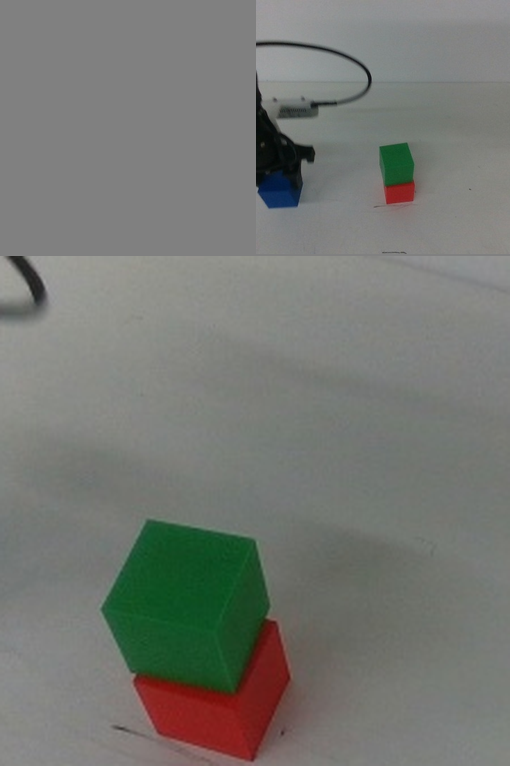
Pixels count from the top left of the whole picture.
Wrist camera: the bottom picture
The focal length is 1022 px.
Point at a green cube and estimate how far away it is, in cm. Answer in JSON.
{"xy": [187, 601], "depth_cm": 41.1}
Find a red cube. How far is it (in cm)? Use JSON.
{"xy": [218, 701], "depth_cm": 44.5}
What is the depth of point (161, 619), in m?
0.41
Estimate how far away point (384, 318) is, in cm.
66.4
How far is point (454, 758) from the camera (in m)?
0.47
